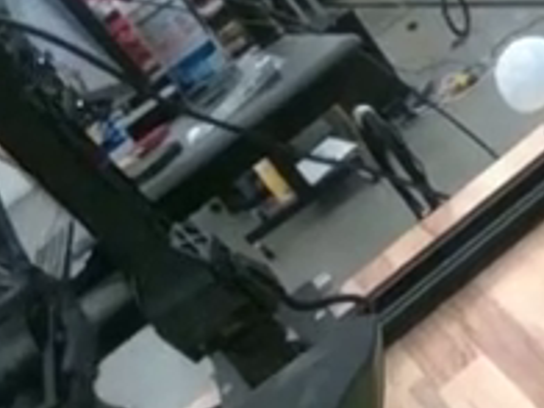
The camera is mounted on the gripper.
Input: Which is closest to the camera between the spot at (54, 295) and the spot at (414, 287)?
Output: spot at (54, 295)
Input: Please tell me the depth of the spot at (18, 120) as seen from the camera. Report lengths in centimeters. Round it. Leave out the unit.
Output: 64
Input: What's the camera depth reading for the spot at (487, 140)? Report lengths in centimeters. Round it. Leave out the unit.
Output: 312
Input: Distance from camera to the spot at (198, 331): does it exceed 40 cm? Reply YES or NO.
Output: YES.
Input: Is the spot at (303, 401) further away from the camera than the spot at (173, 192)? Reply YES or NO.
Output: NO.
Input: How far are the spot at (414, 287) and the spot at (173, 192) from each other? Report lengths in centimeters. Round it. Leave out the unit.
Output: 50
